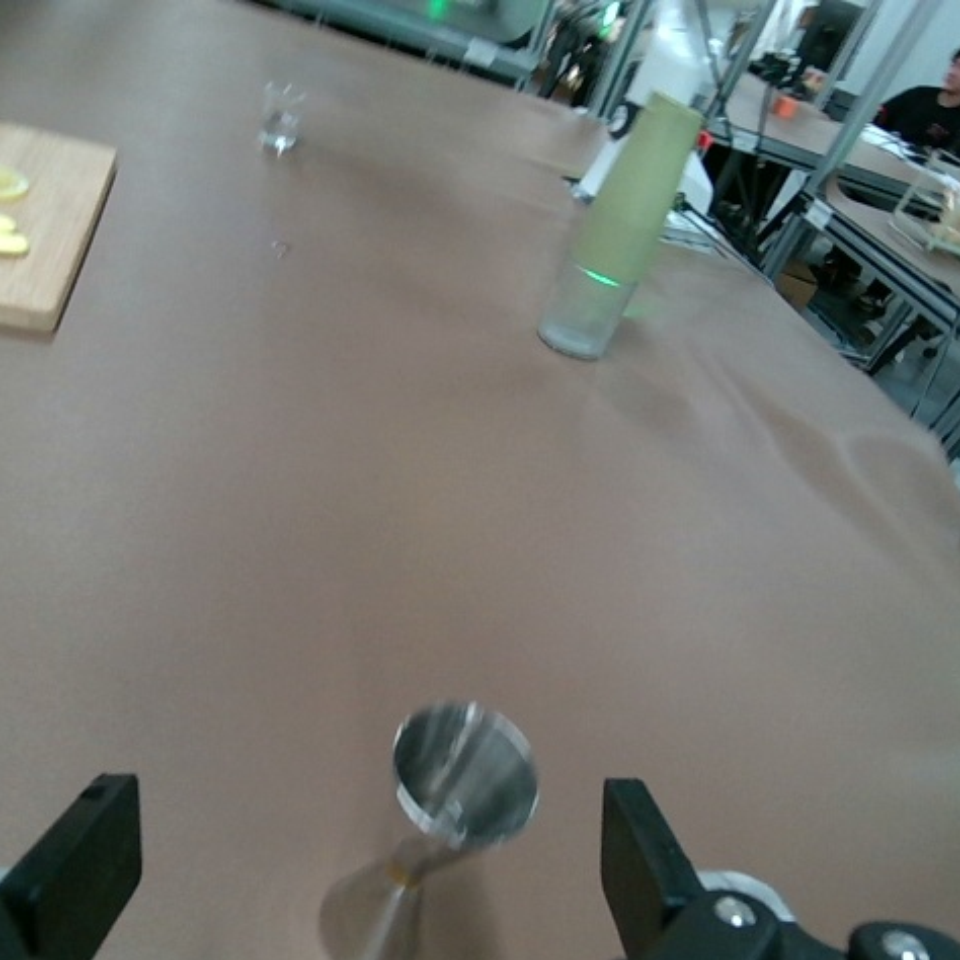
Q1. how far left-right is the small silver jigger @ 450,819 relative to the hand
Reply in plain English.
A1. The sideways correction needed to align the end effector with the small silver jigger @ 450,819 is 2.0 cm to the right.

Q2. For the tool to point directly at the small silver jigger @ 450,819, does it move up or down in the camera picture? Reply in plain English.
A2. For pointing at the small silver jigger @ 450,819, the required shift in the wrist image is down.

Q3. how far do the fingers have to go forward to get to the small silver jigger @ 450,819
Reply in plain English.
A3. Projected onto the approach axis, the distance from the fingertips to the small silver jigger @ 450,819 comes to 10.6 cm.

